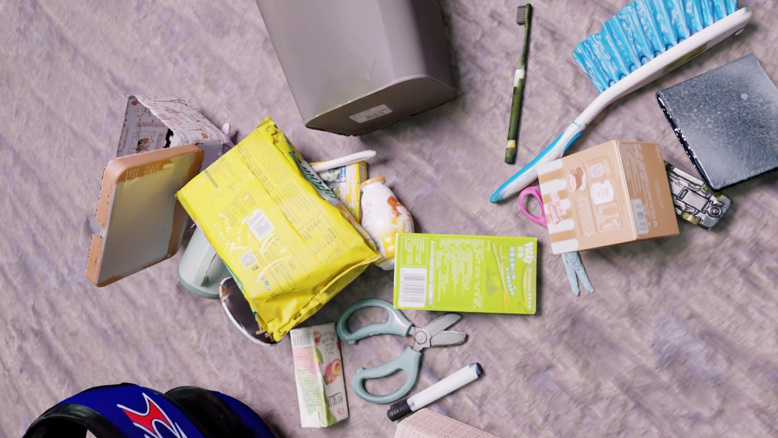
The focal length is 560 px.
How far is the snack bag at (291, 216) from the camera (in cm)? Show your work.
Edges: (212, 164), (327, 301)
True span parallel to the image plane ≈ 20.9 cm
Span in pixels = √((327 - 212)² + (301 - 164)²) = 179 px
Distance = focal length × true span / span in pixels = 560 × 20.9 / 179 = 65.4 cm
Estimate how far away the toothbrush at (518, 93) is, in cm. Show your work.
Edges: (524, 5), (511, 164)
True span parallel to the image plane ≈ 18.5 cm
Span in pixels = √((524 - 511)² + (164 - 5)²) = 160 px
Distance = focal length × true span / span in pixels = 560 × 18.5 / 160 = 64.8 cm
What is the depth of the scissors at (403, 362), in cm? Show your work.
Edges: (339, 336), (467, 336)
True span parallel to the image plane ≈ 15.7 cm
Span in pixels = 467 - 339 = 128 px
Distance = focal length × true span / span in pixels = 560 × 15.7 / 128 = 68.7 cm
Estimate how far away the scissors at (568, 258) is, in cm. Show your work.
Edges: (526, 187), (589, 292)
True span parallel to the image plane ≈ 13.4 cm
Span in pixels = √((589 - 526)² + (292 - 187)²) = 122 px
Distance = focal length × true span / span in pixels = 560 × 13.4 / 122 = 61.5 cm
